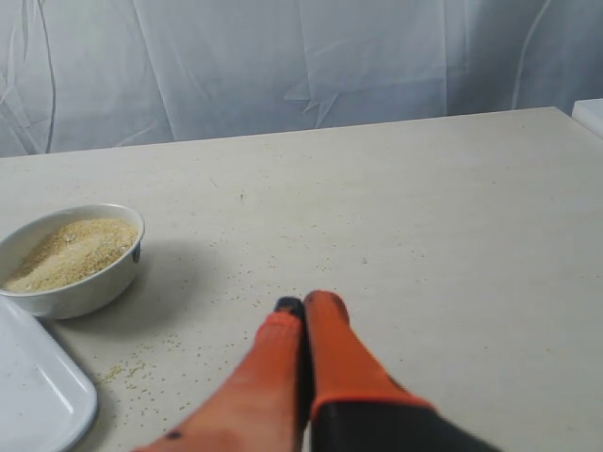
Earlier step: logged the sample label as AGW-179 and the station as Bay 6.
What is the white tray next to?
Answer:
The white tray is next to a bowl of tan grains.
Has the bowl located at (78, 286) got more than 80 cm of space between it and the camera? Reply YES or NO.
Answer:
NO
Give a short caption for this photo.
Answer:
Gripper over a nearly empty table
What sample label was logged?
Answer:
AGW-179
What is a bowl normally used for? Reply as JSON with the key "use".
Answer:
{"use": "holding food or loose ingredients"}
